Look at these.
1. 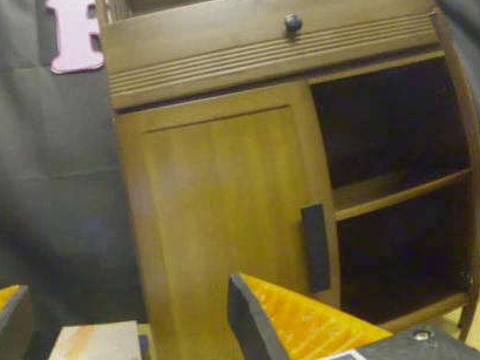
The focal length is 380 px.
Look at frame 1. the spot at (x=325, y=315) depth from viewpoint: 4.5 in
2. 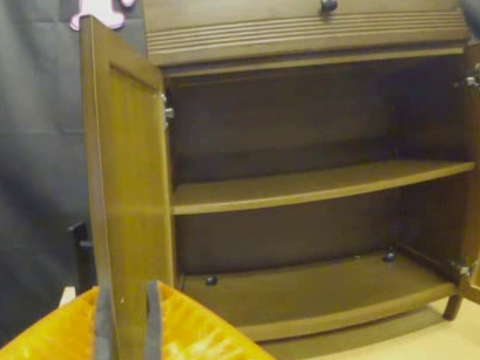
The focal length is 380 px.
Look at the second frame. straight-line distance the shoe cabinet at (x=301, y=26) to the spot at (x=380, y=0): 2.1 in
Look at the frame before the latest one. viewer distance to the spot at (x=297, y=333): 4.2 in
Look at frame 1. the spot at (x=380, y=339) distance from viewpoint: 3.8 in
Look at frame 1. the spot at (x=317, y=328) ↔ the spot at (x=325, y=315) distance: 0.3 in
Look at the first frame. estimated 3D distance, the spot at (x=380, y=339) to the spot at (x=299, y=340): 1.0 in
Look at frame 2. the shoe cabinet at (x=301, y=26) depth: 6.5 in
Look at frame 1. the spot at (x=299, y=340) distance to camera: 4.0 in
